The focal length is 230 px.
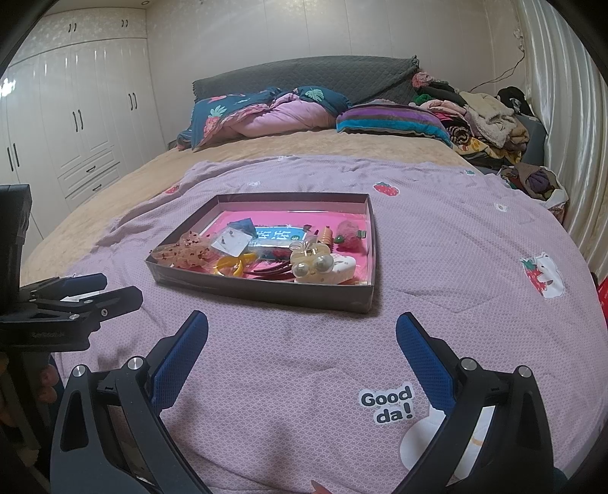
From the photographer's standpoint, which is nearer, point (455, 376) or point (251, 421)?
point (455, 376)

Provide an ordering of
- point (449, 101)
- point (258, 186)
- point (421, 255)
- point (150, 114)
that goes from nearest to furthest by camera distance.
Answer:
point (421, 255), point (258, 186), point (449, 101), point (150, 114)

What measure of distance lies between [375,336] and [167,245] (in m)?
0.309

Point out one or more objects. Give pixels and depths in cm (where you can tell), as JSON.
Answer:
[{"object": "earring card", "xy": [232, 241], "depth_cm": 31.0}, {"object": "shallow dark box", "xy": [262, 289], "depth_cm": 24.3}, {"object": "yellow ring", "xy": [231, 264]}, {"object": "speckled pink bow", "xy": [188, 253], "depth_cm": 30.4}]

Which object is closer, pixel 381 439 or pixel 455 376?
pixel 455 376

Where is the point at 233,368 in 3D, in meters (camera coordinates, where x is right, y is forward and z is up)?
(-0.066, 0.195, -0.113)

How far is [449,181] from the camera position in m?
0.497

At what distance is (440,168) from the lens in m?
0.587

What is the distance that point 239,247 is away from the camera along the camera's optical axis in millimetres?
305

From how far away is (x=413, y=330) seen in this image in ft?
0.304

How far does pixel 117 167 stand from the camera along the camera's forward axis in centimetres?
177.2

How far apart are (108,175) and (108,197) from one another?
1.454 m

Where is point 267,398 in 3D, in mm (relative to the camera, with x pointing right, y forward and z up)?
(-30, 172, -130)

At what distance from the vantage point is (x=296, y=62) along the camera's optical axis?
1.638 metres

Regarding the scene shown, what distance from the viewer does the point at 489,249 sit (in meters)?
0.277

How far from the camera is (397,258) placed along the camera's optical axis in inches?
11.54

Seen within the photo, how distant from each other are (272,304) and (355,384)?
126 millimetres

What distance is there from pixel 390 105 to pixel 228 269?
1250 millimetres
